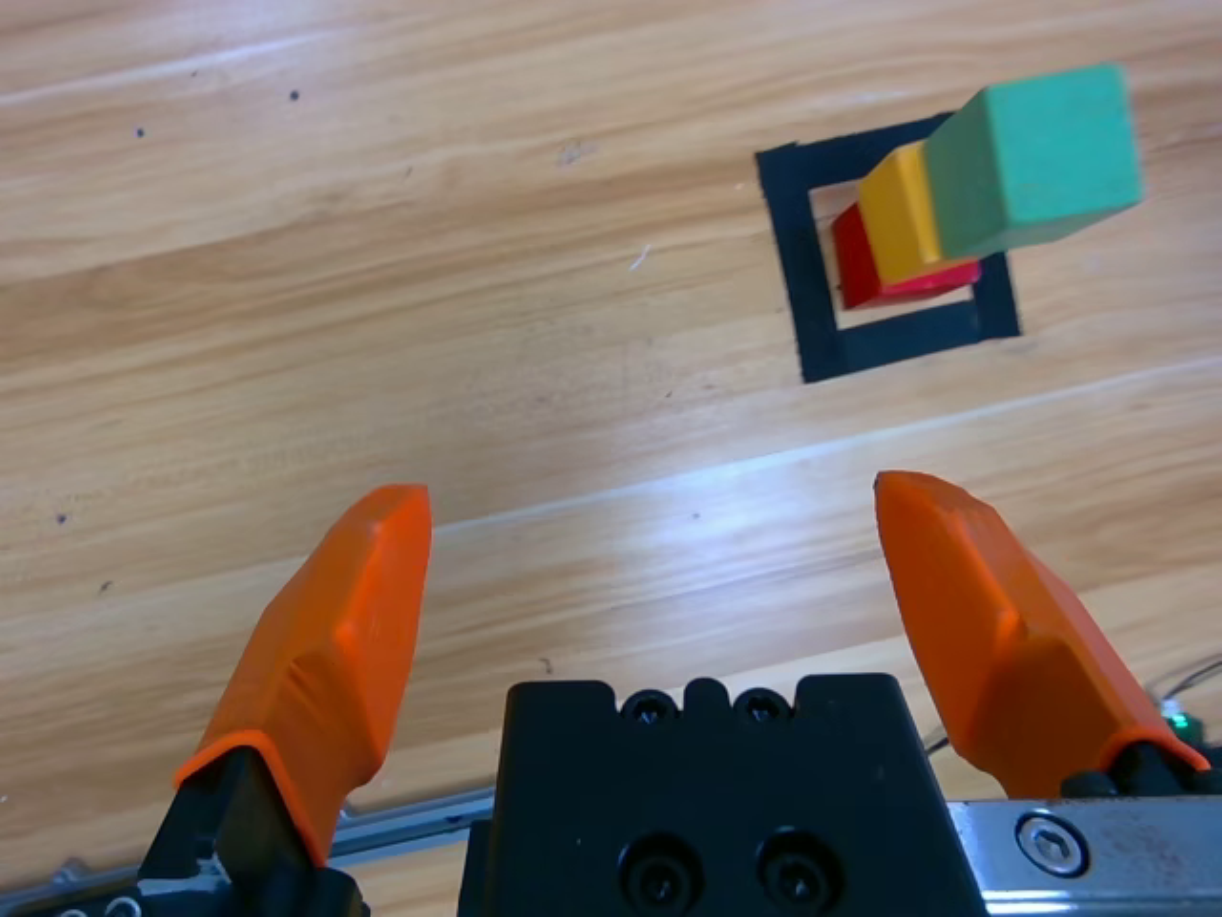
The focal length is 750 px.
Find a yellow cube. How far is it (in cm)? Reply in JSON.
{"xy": [898, 201], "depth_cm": 25.8}
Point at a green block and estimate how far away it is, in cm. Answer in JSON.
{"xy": [1033, 161], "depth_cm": 20.9}
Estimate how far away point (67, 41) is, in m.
0.313
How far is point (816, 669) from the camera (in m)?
0.331
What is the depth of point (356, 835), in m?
0.313
